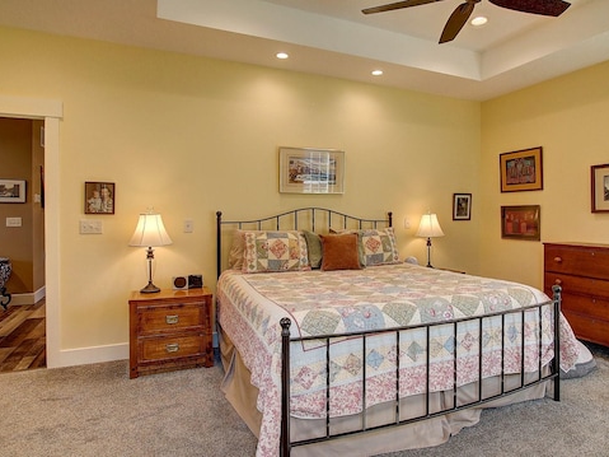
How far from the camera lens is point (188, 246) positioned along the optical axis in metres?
4.11

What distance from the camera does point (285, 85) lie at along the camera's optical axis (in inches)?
173

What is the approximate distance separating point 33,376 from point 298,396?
102 inches

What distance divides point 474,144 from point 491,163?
0.34 m

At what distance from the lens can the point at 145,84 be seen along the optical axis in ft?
13.0

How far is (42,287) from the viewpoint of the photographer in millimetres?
6513

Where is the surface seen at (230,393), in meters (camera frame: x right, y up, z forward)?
(-0.50, -1.13, 2.94)

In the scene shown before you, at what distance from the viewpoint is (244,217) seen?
428 centimetres

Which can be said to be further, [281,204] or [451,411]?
[281,204]

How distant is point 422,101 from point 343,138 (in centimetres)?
122

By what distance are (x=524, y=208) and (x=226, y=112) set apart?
11.6 feet

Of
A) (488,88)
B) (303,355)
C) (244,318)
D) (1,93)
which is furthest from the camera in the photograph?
(488,88)

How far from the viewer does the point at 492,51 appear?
171 inches

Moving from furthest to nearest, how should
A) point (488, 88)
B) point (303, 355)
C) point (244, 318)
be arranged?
point (488, 88) > point (244, 318) > point (303, 355)

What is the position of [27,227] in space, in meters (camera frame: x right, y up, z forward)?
(-3.89, 0.02, 6.29)

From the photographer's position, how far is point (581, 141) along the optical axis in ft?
13.6

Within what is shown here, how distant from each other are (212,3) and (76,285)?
2.64m

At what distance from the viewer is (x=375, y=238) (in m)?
4.26

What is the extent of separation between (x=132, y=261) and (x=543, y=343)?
3420mm

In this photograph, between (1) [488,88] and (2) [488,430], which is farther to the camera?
(1) [488,88]

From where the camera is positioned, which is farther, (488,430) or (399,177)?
(399,177)

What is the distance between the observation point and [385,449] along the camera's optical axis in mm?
2204

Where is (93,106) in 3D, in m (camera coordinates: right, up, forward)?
(-1.82, 1.06, 3.82)
